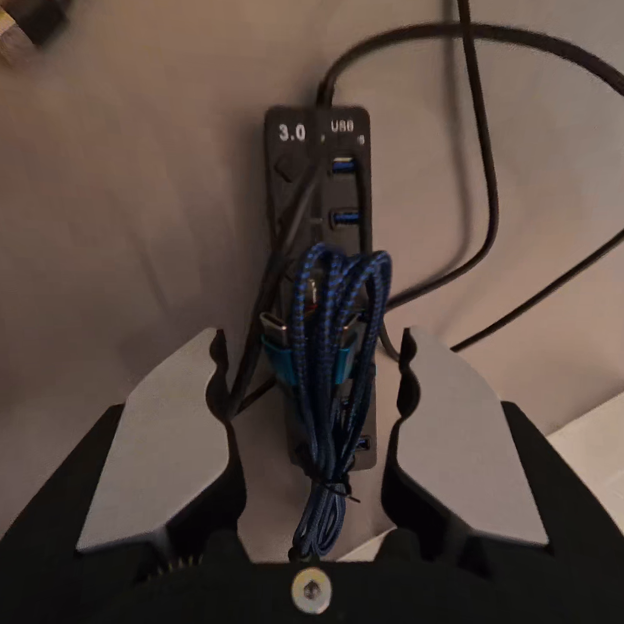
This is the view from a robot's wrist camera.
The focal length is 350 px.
The loose USB plug seen at (21, 26) has a depth from the camera of 0.147 m.
The camera is separated from the surface at (419, 492) by 0.064 m.
The photo places the hub seen at (350, 186) at a depth of 0.162 m.
The estimated depth of the surface at (147, 212) from the camera is 0.173 m.
